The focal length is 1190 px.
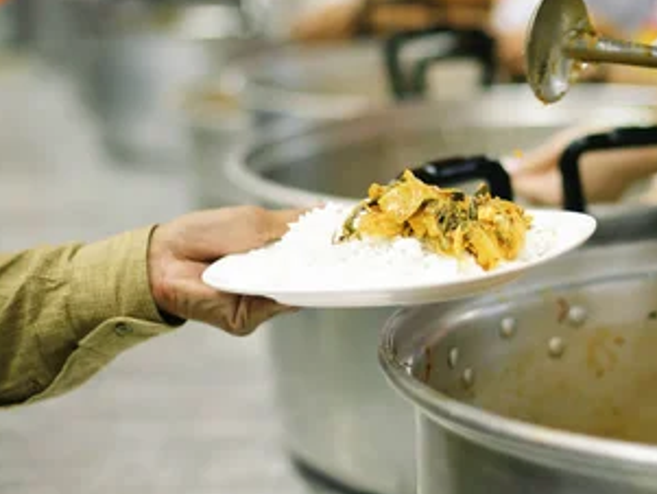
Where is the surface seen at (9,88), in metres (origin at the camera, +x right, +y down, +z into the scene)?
(-1.41, -0.70, 5.41)

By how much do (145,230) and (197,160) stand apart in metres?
1.95

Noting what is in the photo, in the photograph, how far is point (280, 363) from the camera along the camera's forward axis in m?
1.53

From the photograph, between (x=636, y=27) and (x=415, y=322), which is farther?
(x=636, y=27)

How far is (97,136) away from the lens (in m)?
4.18

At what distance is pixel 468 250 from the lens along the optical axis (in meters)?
0.96

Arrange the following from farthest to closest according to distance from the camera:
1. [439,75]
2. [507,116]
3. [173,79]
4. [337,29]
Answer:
[173,79] → [337,29] → [439,75] → [507,116]

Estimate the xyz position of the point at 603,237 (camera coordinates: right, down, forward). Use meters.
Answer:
(0.30, -0.01, 1.30)

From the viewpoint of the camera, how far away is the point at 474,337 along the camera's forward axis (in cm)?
107

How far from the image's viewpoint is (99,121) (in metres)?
4.32

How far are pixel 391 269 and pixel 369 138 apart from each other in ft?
3.32

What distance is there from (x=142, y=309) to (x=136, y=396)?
3.11 feet

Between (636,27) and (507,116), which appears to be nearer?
(507,116)

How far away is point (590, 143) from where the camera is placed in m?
1.28

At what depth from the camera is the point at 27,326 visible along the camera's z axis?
1.08 m

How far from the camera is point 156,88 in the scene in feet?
12.6

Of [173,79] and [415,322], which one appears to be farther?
[173,79]

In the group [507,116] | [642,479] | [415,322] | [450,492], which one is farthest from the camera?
[507,116]

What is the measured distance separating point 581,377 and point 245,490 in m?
0.61

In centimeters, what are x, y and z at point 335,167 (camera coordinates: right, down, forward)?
(1, -13, 191)

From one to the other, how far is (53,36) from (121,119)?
3.01 m

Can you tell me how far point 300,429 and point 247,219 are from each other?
549 millimetres

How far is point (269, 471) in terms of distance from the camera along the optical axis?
5.46ft
